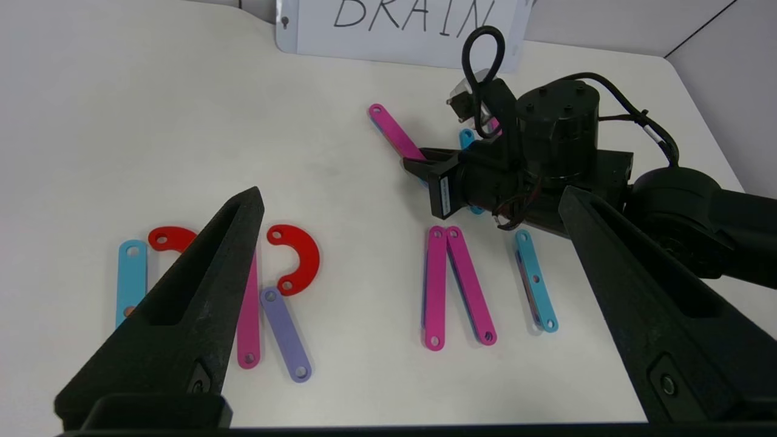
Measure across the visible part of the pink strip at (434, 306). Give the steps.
Actual span ~ 12.8 cm
Opposite edges: (433, 350), (436, 226)
Span in pixels = sqrt((436 - 433)**2 + (350 - 226)**2) = 124 px
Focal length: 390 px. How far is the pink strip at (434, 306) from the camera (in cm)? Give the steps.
Depth = focal length * actual span / span in pixels = 390 * 12.8 / 124 = 40.3 cm
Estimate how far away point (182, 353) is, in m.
0.069
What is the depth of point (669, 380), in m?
0.077
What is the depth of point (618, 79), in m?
0.675
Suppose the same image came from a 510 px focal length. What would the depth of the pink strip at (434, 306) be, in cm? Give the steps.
Depth = focal length * actual span / span in pixels = 510 * 12.8 / 124 = 52.6 cm
